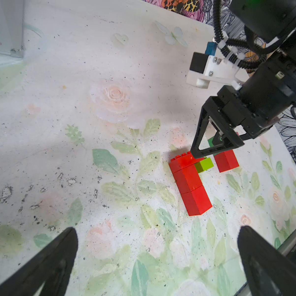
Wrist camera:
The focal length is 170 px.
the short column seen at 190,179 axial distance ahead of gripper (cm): 17.1
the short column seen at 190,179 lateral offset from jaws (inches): right by 2.1
